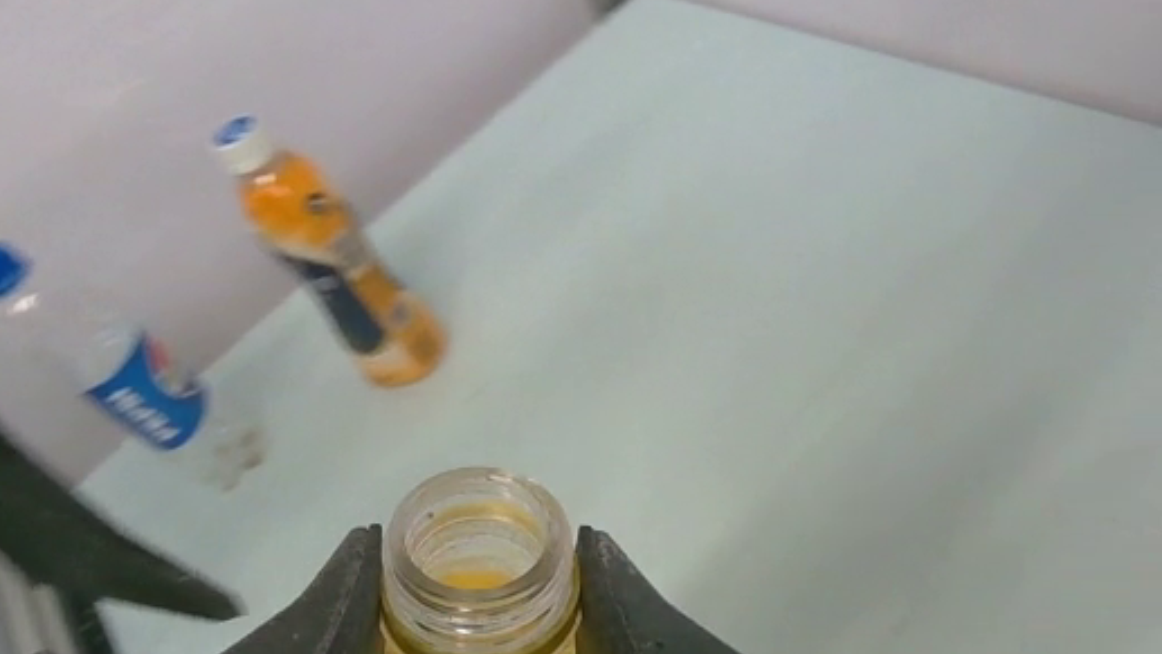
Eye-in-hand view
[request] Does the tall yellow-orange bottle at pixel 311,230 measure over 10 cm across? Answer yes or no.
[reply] no
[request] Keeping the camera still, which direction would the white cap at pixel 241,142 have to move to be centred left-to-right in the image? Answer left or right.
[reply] right
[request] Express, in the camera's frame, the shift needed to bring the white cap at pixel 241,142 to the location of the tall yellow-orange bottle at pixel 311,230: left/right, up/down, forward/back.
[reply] right: 3.3 cm, down: 4.2 cm and forward: 3.4 cm
